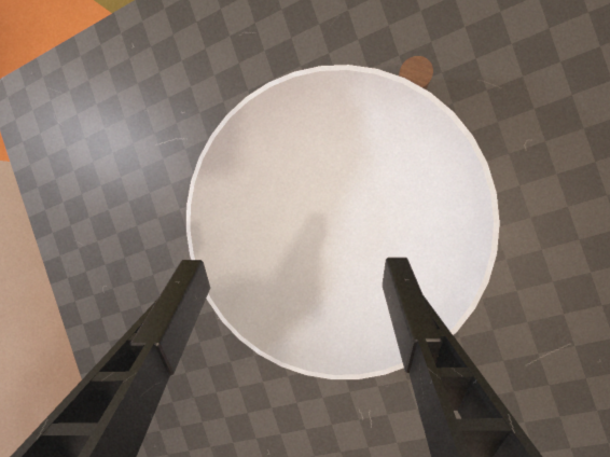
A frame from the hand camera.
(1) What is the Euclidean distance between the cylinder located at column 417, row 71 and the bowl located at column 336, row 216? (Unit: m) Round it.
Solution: 0.12 meters.
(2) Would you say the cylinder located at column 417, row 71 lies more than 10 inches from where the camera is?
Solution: No.
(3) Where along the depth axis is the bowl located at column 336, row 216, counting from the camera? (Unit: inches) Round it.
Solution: 9 inches.
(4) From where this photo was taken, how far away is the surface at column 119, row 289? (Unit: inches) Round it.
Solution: 12 inches.
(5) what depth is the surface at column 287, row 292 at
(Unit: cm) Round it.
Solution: 24 centimeters.
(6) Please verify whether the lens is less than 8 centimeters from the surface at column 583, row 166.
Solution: No.
